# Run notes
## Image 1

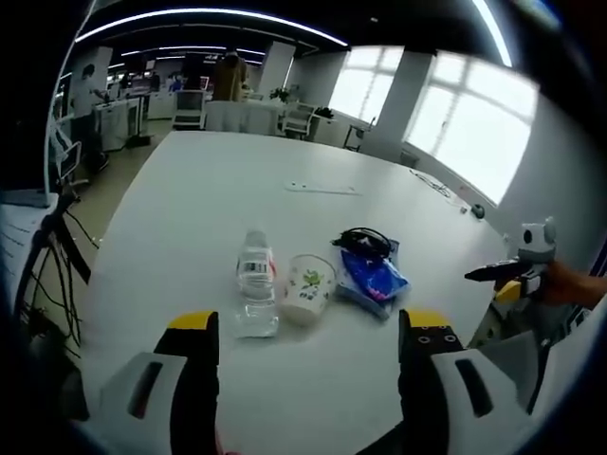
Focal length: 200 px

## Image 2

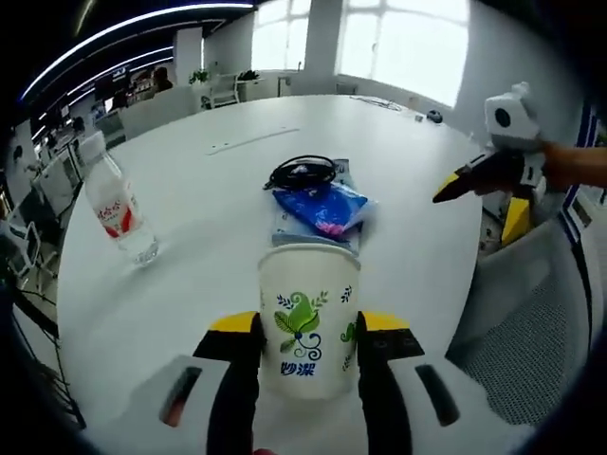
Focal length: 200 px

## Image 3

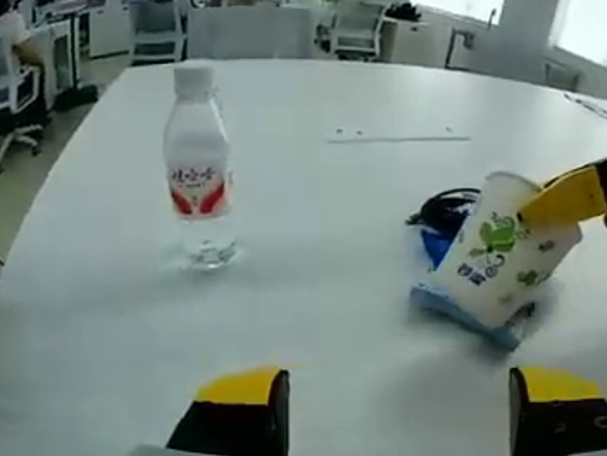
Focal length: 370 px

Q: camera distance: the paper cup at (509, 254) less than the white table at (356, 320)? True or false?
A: True
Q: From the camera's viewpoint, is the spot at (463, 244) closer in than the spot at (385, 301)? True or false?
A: True
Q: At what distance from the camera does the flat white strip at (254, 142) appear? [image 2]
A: 46.8 cm
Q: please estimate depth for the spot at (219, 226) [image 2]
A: 25.6 cm
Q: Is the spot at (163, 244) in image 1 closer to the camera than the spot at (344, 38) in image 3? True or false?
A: True
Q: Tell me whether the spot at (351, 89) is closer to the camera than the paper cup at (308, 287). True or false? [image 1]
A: False
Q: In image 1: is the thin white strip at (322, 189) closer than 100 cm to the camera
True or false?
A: True
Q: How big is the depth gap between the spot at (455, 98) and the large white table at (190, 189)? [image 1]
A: 133.1 cm
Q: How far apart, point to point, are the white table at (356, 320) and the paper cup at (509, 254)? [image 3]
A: 14.5 cm
